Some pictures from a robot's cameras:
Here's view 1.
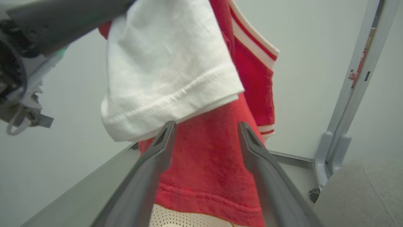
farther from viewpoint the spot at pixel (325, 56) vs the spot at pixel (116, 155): The spot at pixel (116, 155).
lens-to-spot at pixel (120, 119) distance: 4.0 inches.
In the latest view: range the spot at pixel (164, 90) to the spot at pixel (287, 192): 3.5 inches.
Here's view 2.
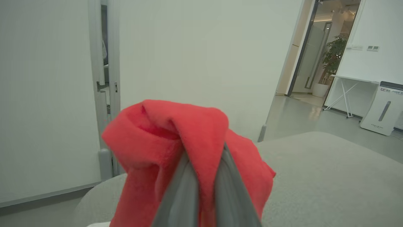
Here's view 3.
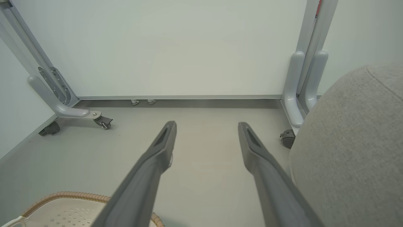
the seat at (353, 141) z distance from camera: 6.2 inches.
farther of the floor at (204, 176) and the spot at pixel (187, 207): The floor at (204, 176).
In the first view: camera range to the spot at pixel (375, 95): 21.0 inches.
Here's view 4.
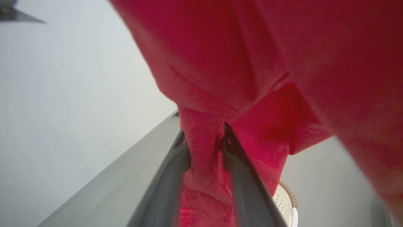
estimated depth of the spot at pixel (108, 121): 23.8 inches.
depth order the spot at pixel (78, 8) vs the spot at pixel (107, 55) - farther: The spot at pixel (107, 55).
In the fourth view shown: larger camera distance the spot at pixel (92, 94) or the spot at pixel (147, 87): The spot at pixel (147, 87).
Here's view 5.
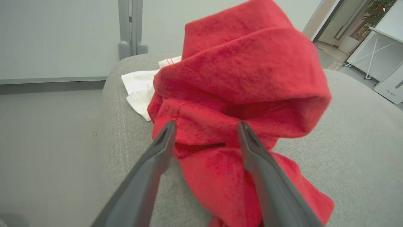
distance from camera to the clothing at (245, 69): 3.8 inches.
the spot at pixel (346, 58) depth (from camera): 116.1 inches.
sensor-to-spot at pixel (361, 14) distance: 113.6 inches.
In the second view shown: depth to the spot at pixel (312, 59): 145.2 inches.
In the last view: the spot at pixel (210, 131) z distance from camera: 4.7 inches.
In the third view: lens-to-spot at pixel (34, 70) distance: 21.5 inches.
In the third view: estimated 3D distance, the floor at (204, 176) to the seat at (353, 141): 13.8 inches.
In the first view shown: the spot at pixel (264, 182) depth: 2.7 inches.
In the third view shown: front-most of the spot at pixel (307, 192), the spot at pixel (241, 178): The spot at pixel (307, 192).
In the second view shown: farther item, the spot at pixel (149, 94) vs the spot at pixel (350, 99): The spot at pixel (350, 99).
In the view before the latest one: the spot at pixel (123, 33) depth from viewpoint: 22.5 inches.
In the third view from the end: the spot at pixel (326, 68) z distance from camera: 18.9 inches.
